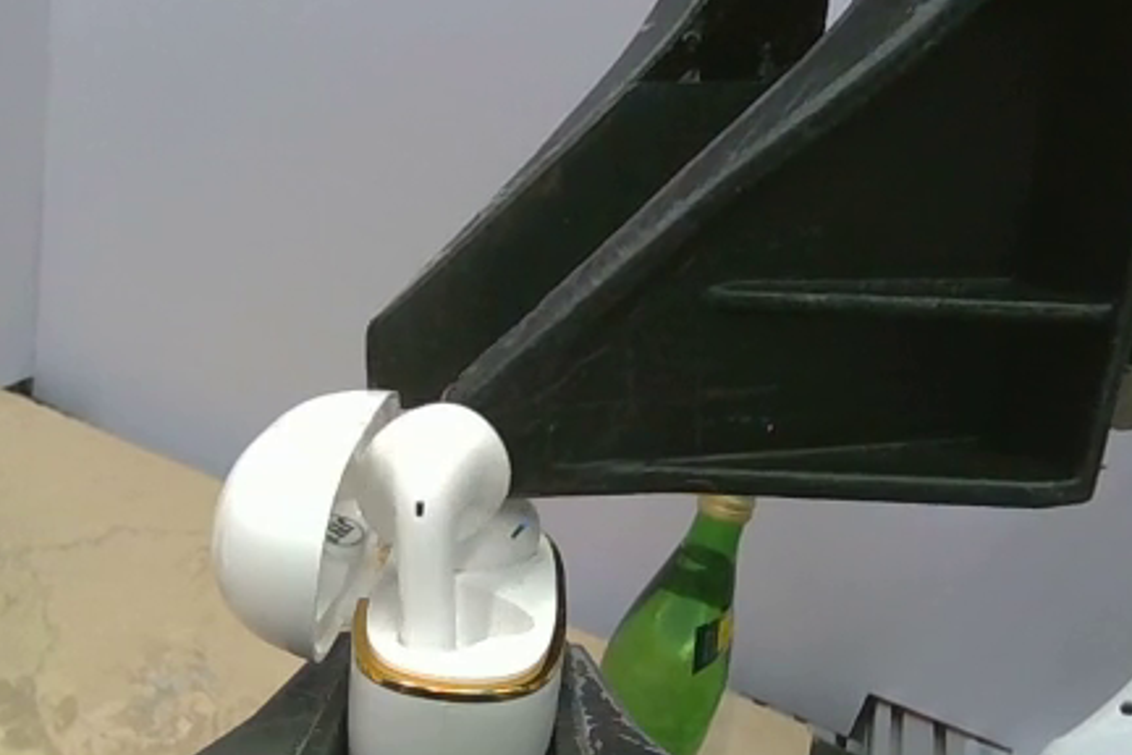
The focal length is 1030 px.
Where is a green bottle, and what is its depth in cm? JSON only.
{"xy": [669, 651], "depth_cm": 52.7}
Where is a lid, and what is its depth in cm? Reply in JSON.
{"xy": [297, 559], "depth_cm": 9.7}
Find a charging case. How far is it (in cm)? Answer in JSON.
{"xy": [449, 724], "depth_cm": 9.9}
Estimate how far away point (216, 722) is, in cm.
54.3
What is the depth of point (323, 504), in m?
0.099
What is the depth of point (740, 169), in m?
0.113
